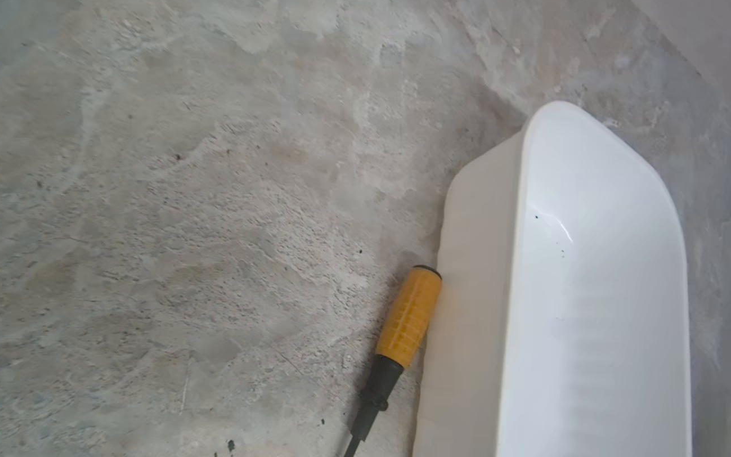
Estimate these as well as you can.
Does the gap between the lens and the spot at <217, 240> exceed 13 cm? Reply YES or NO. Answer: YES
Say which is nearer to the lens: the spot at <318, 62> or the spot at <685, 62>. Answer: It's the spot at <318, 62>.
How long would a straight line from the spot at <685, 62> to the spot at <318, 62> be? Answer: roughly 50 cm
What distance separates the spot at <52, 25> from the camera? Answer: Close to 15 cm.
